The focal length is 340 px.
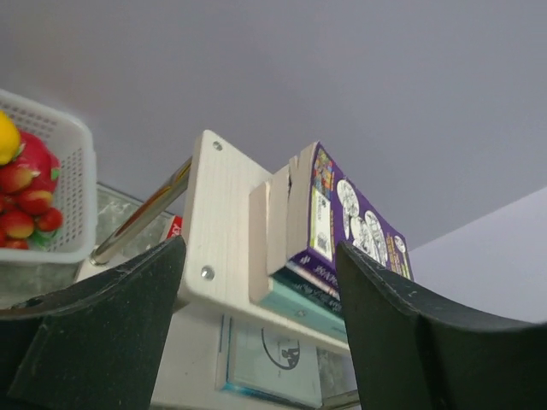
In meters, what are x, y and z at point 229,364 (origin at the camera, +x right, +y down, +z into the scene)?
(-0.069, 0.254, 0.537)

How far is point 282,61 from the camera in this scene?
1.646 ft

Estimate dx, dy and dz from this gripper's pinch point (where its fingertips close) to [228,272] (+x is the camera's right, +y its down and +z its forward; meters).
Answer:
(-0.030, 0.036, 0.128)

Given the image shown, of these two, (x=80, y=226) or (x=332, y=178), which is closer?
(x=332, y=178)

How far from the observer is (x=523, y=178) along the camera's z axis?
75.8 cm

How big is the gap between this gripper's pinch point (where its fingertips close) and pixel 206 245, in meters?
0.135

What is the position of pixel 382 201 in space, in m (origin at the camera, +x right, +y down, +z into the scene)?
(0.257, -0.014, 0.781)

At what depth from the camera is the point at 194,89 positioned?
0.525 meters

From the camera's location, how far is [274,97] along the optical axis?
549 mm

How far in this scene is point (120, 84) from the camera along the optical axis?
509 mm

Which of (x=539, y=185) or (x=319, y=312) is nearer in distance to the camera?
(x=319, y=312)

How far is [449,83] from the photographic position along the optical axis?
558 mm

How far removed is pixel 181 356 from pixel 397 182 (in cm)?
55.1

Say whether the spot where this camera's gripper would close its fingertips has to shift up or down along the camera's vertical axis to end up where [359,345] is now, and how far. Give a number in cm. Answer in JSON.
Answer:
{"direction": "down", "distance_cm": 2.8}

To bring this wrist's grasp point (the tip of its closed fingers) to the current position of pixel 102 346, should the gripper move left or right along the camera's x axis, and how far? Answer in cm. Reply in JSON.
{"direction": "left", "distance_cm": 3.5}

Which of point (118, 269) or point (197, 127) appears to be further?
point (197, 127)

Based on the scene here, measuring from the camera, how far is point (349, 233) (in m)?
0.328

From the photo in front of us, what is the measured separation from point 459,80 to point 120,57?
0.538m

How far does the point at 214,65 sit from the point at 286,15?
124 millimetres

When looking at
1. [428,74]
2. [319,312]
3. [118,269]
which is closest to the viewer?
[118,269]

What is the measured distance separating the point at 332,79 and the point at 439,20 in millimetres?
169

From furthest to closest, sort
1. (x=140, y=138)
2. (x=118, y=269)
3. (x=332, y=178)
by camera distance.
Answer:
(x=140, y=138)
(x=332, y=178)
(x=118, y=269)

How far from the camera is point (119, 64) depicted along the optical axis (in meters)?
0.483

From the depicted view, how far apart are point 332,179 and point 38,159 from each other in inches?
16.77

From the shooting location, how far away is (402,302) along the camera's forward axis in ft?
0.264

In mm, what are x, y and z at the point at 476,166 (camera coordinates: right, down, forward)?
(441, -89, 716)

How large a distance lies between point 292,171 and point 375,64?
29.6 centimetres
